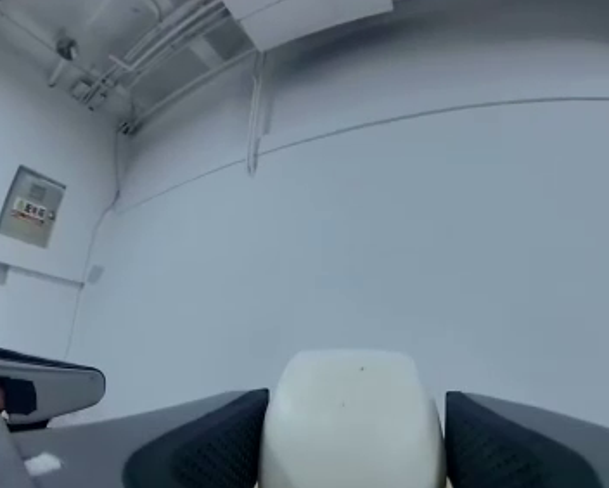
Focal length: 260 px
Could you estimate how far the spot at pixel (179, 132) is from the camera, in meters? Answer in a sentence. Along the camera's viewing axis, the spot at pixel (179, 132) is 1.976 m out.
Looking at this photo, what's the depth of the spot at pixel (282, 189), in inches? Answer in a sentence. The spot at pixel (282, 189) lies at roughly 48.4 in from the camera.
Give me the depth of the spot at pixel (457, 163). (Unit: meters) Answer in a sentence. The spot at pixel (457, 163) appears at a camera distance of 0.858 m.
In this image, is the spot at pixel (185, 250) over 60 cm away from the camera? Yes
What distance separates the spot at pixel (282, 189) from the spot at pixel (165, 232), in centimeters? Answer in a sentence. The spot at pixel (282, 189) and the spot at pixel (165, 232) sit about 87.8 cm from each other.
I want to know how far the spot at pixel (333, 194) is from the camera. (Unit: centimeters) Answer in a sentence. Along the camera's viewing axis, the spot at pixel (333, 194) is 107.9 cm out.
